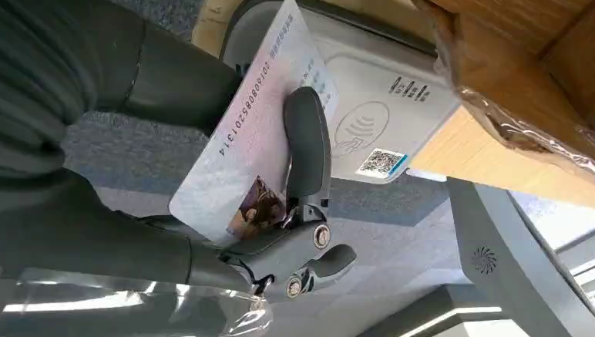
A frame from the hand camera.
Prompt: Which of the spot at x=522, y=280 and the spot at x=337, y=55 is the camera farther from?
Response: The spot at x=522, y=280.

Prompt: The white-and-grey card sensor at x=378, y=96 and the spot at x=414, y=308: how much farther off is the second one?
Response: 308 cm.

Prompt: I want to know how far the spot at x=397, y=70 is from the camera.
Response: 16 cm.

Prompt: camera to the spot at x=510, y=299 distance pls
Response: 109 cm.

Prompt: I'm wondering how far the spot at x=397, y=70 is from the spot at x=337, y=55.
Response: 3 cm.

Prompt: How long would a straight line from the spot at x=414, y=333 to the white-and-grey card sensor at x=378, y=96 be?
Response: 359 cm.

Prompt: Estimate how far the spot at x=510, y=299 lies from the spot at x=522, y=280 in the physical scene.
Response: 8 cm.

Prompt: the spot at x=414, y=333 further than 200 cm from cam
Response: Yes.

